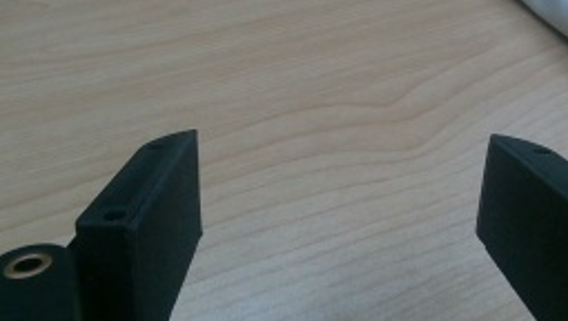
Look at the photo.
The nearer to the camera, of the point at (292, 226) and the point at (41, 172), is the point at (292, 226).
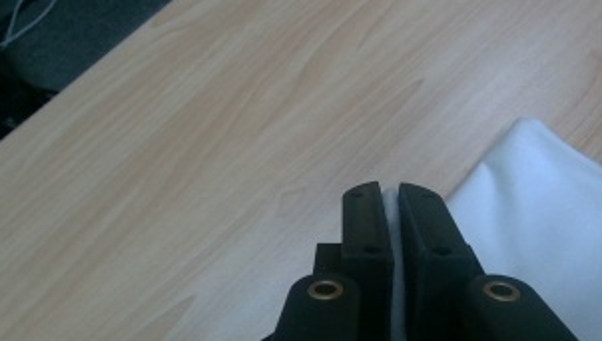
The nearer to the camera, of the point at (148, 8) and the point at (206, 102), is the point at (206, 102).
